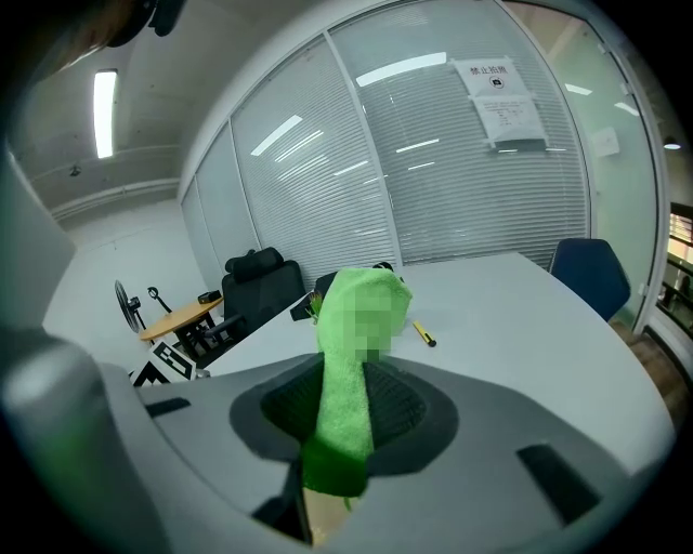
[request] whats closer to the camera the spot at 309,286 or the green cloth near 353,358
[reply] the green cloth near 353,358
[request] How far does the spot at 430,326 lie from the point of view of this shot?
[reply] approx. 34.5 cm
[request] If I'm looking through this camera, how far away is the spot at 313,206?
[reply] approx. 93.6 cm
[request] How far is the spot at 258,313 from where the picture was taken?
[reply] approx. 97.7 cm
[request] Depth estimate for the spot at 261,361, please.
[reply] approx. 37.4 cm
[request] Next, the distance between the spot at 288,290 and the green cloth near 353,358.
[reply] approx. 104.5 cm
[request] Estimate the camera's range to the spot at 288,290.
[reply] approx. 106.1 cm
